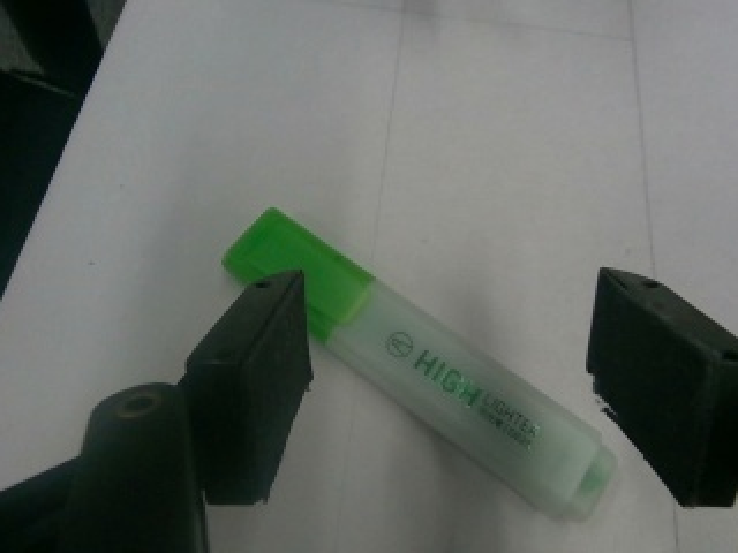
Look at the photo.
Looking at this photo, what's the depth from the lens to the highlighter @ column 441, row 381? Around 13cm.
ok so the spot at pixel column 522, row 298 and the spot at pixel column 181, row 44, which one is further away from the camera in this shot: The spot at pixel column 181, row 44 is further.
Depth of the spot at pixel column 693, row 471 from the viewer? The spot at pixel column 693, row 471 sits about 7cm away.
